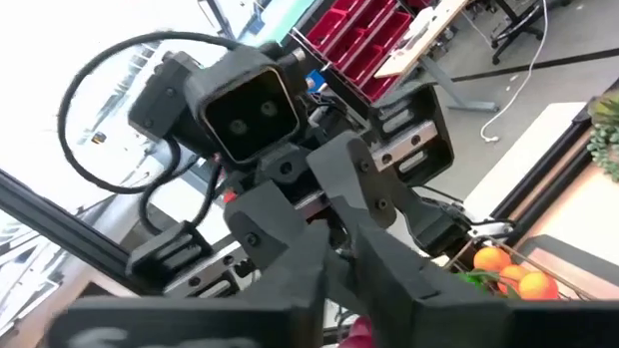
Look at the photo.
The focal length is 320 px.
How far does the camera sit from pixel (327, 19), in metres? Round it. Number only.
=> 4.07
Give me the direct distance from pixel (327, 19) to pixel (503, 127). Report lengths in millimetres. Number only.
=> 2721
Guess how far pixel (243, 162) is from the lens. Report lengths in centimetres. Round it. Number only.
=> 18
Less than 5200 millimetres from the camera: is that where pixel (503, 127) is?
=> yes
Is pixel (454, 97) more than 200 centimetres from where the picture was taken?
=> yes
